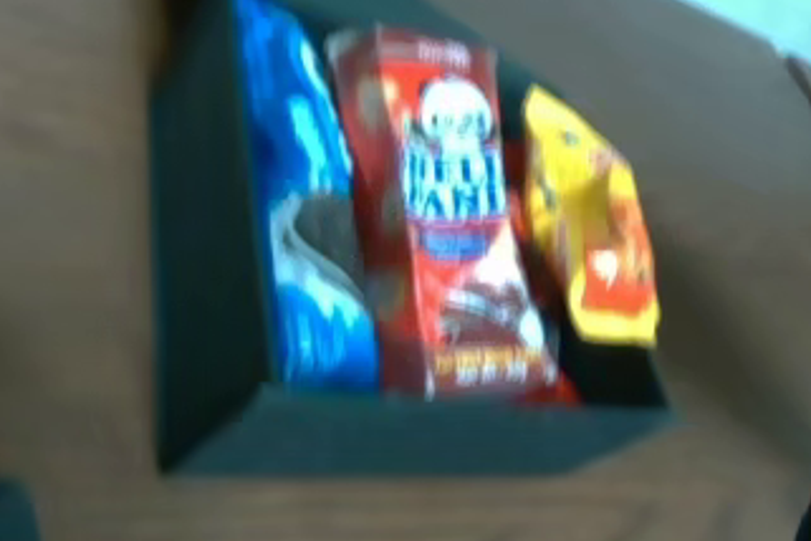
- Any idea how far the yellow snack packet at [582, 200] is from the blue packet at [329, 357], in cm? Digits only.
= 15.7
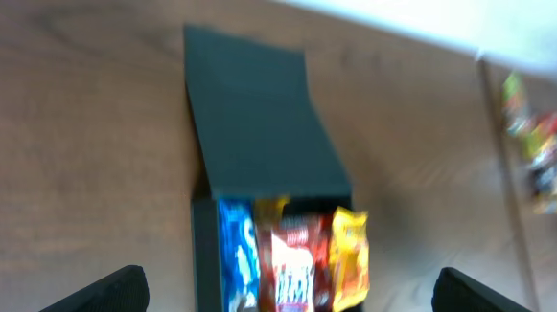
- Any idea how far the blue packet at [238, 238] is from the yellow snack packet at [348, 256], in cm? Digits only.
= 13.9
